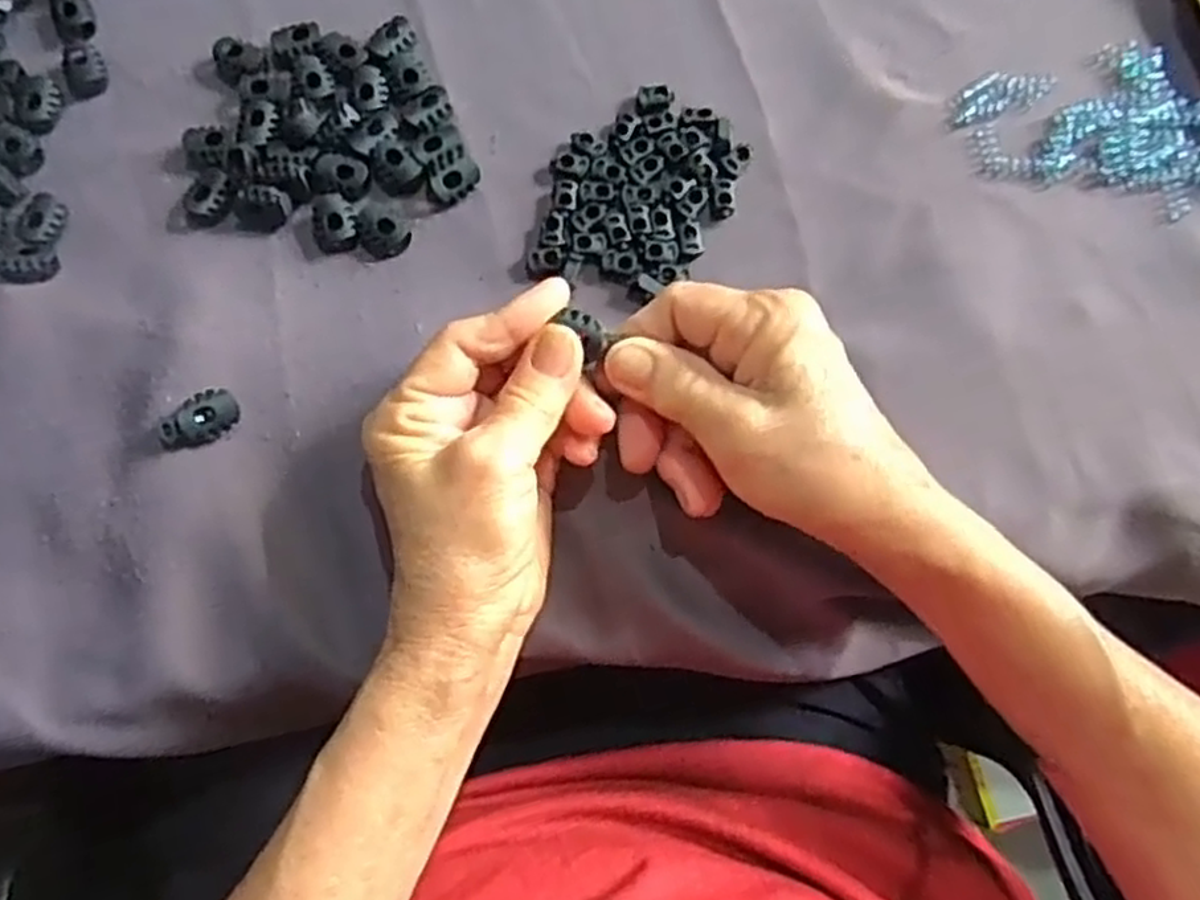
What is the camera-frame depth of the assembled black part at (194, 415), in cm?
32.8
